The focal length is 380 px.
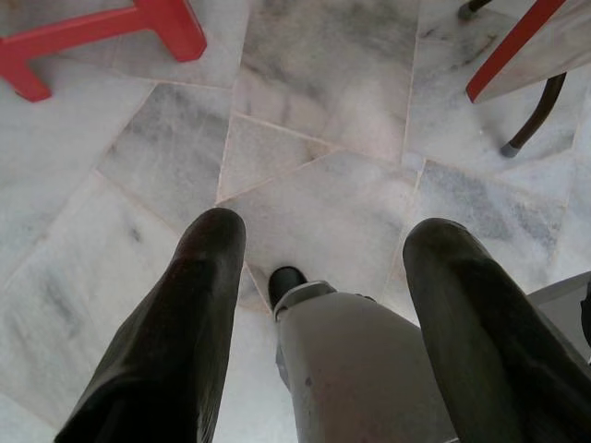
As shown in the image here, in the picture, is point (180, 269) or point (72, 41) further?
point (72, 41)

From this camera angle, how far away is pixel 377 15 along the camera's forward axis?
2.298 ft

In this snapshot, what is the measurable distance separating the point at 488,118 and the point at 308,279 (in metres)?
0.442

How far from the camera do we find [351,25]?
0.697 metres

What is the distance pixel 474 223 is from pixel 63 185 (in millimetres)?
725

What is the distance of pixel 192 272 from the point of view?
0.232ft

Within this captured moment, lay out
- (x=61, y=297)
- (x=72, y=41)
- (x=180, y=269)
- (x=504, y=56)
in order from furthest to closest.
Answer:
(x=61, y=297)
(x=72, y=41)
(x=504, y=56)
(x=180, y=269)

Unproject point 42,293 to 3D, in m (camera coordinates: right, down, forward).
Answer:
(-0.430, 0.121, 0.635)

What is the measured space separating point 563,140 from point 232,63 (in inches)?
24.58

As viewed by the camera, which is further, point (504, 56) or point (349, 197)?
point (349, 197)

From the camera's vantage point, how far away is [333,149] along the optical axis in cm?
67.1

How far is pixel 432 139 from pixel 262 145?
0.306 m

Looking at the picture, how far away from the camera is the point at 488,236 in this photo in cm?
66.6

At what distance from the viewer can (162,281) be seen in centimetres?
7.0

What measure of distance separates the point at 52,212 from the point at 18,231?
6.4cm

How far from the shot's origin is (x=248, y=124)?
671mm

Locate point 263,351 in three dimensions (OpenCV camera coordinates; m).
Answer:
(-0.056, 0.217, 0.631)

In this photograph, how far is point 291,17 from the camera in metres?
0.695

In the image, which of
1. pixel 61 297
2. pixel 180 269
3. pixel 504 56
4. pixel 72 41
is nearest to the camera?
pixel 180 269

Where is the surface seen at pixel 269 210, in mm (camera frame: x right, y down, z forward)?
(-49, -19, 656)

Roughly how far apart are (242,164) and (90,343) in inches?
15.59

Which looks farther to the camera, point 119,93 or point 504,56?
point 119,93

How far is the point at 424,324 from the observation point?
0.313ft
